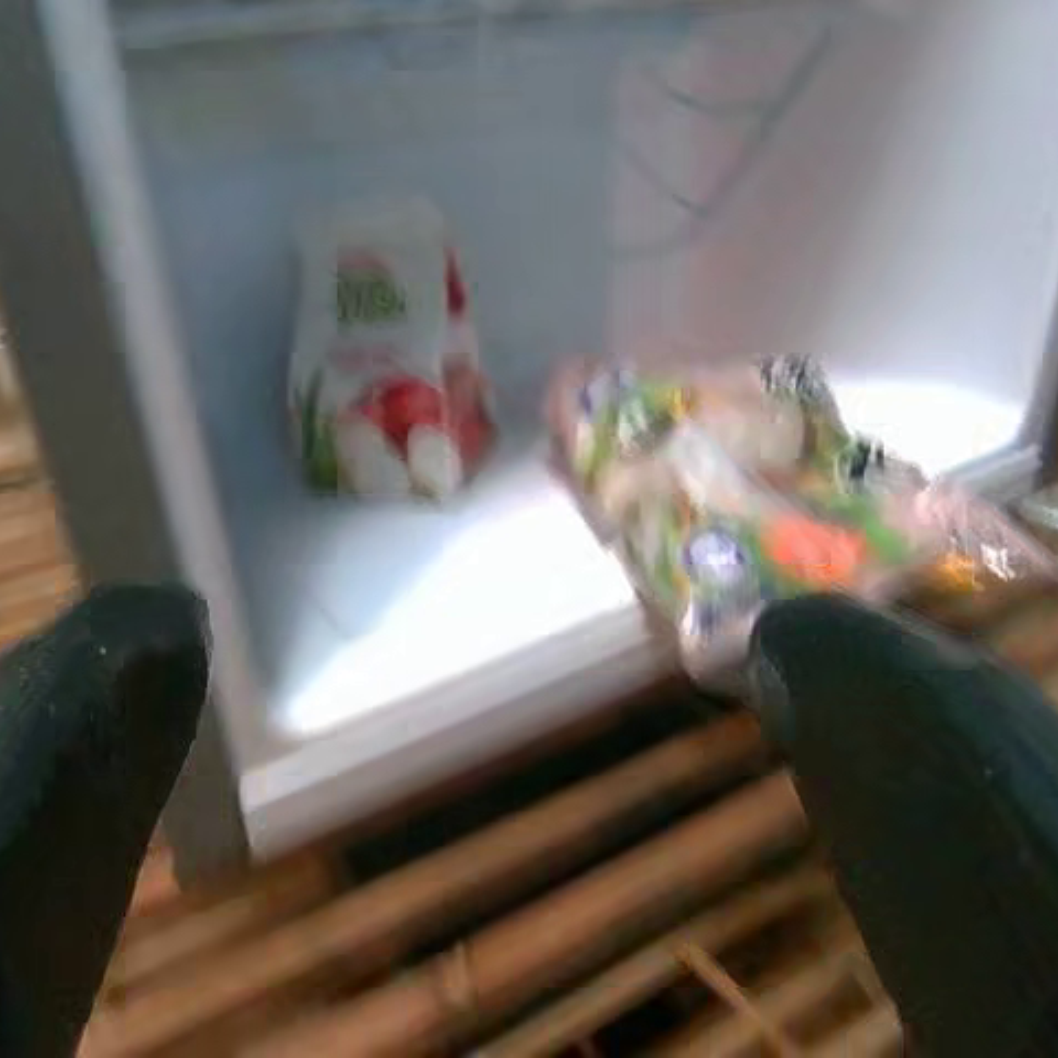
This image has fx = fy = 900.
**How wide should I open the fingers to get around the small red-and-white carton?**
Roughly 3.0 in.

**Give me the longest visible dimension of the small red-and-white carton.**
Roughly 4.8 in.

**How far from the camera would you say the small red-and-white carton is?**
Roughly 14.0 in.

